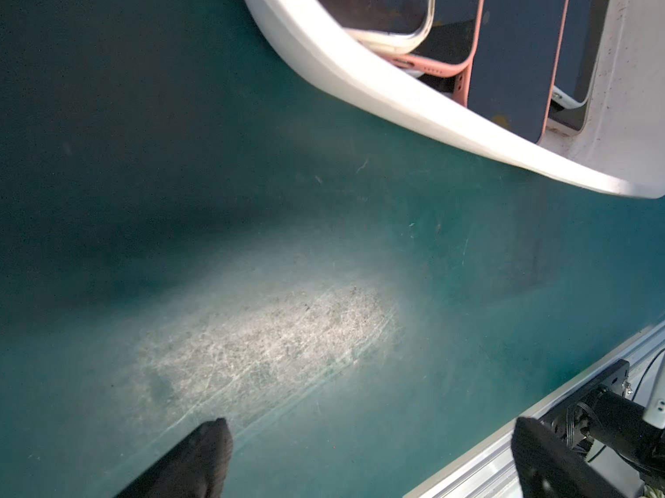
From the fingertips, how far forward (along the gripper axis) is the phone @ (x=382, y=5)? 8.8 centimeters forward.
